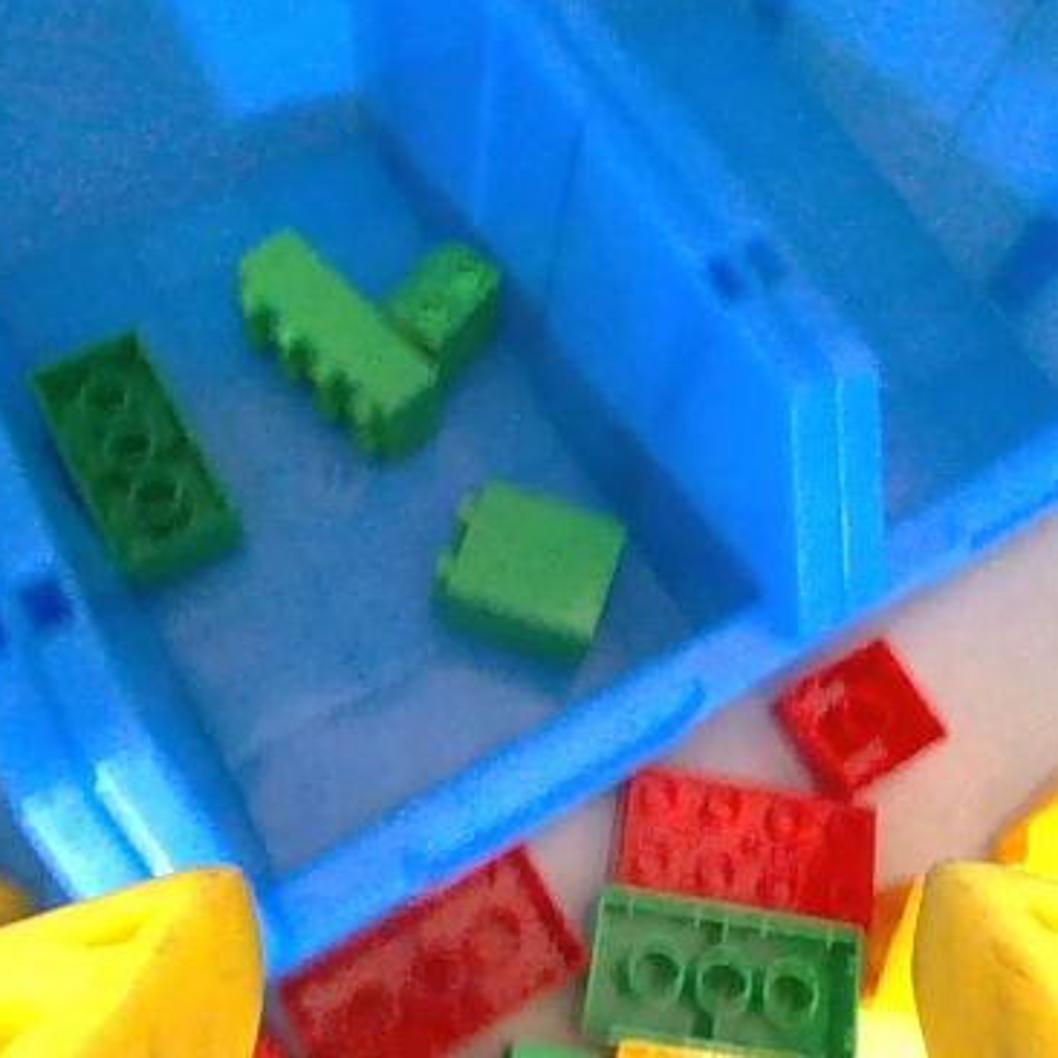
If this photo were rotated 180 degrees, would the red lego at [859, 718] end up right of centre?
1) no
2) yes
1) no

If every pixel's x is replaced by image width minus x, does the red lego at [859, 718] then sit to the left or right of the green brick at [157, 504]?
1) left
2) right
1) left

